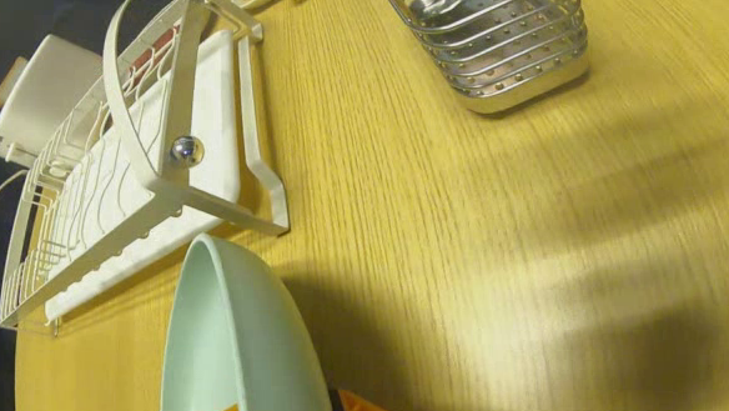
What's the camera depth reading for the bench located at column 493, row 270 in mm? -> 156 mm
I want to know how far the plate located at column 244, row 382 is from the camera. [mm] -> 84 mm
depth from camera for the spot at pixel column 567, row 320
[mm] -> 131 mm
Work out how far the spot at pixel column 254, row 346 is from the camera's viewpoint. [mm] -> 94 mm
